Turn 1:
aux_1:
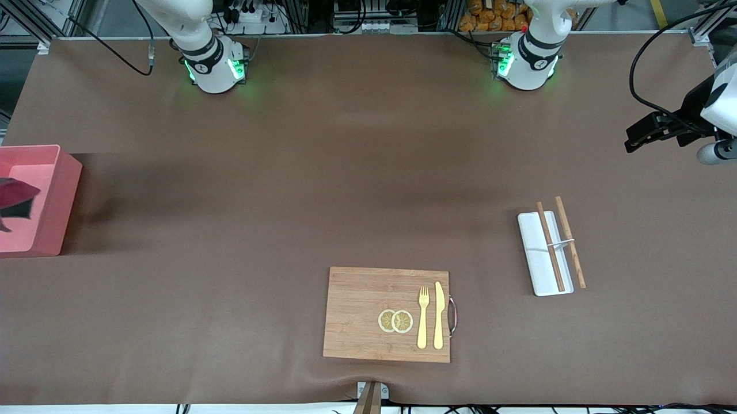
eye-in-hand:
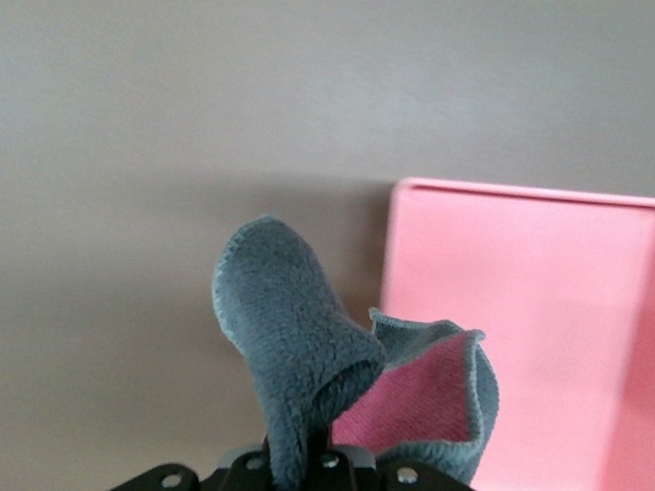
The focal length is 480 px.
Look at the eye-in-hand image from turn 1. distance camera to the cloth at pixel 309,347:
13.0 cm
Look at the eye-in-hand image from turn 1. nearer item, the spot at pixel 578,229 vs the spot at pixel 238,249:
the spot at pixel 238,249
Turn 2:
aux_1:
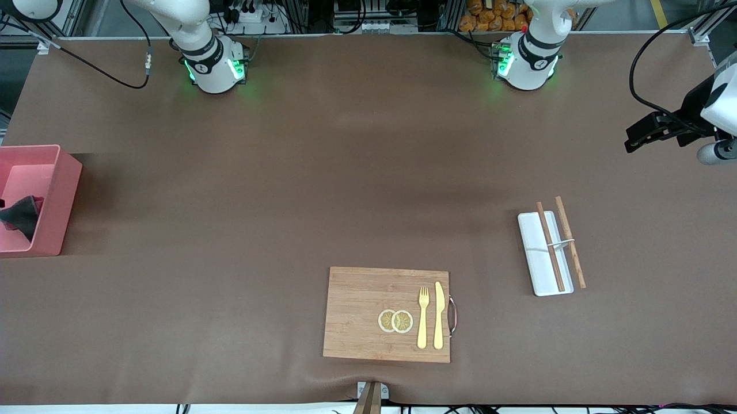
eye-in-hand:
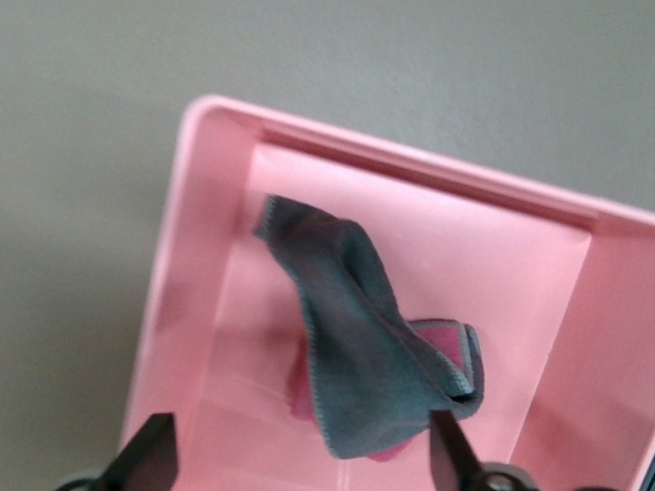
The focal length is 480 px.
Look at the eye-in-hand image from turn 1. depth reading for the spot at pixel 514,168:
39.6 cm
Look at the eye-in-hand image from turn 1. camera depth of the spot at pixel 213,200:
42.4 cm
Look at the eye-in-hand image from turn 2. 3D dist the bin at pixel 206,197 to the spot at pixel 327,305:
8.5 cm
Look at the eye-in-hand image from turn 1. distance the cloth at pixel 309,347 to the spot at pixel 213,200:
31.7 cm
